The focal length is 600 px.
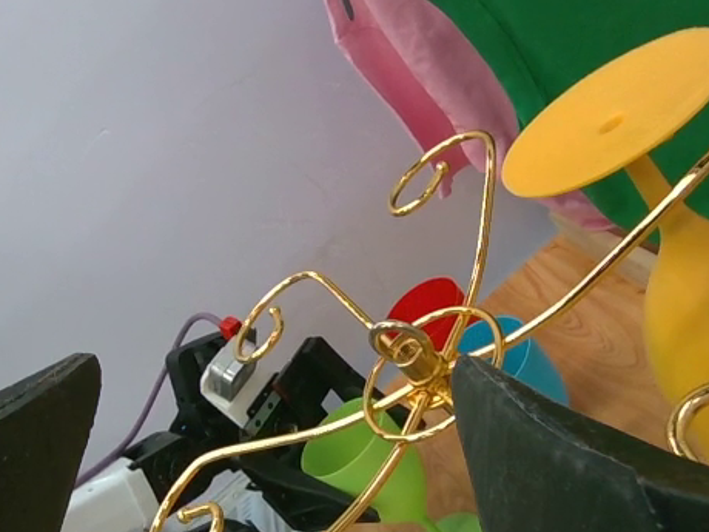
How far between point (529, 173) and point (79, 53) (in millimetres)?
616

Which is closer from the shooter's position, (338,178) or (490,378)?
(490,378)

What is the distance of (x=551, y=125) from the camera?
9.04 inches

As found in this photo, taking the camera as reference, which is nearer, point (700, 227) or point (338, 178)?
point (700, 227)

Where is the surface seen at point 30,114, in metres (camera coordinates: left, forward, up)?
(0.378, 0.671, 0.177)

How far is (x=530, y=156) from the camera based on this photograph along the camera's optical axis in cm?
22.2

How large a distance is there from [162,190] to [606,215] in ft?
1.629

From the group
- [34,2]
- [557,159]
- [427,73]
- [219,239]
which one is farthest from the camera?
[219,239]

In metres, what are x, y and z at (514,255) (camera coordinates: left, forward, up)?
(-0.217, 0.847, 0.014)

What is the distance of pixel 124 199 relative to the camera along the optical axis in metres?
0.726

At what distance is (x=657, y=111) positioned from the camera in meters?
0.183

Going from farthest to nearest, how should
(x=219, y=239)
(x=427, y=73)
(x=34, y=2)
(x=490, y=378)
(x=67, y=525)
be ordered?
(x=219, y=239)
(x=34, y=2)
(x=427, y=73)
(x=67, y=525)
(x=490, y=378)

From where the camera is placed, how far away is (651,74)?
199 millimetres

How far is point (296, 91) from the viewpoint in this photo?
0.722m

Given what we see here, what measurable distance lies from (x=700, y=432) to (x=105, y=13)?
675 mm

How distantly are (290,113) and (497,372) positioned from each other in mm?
640

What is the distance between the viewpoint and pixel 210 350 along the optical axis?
1.794 ft

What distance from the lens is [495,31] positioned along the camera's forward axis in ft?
1.516

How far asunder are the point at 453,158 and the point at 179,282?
0.387 meters

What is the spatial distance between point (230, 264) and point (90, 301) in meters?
0.192

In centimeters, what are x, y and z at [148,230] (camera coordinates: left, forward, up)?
(26.2, 74.5, 4.5)

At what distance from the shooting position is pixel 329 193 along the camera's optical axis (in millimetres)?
773
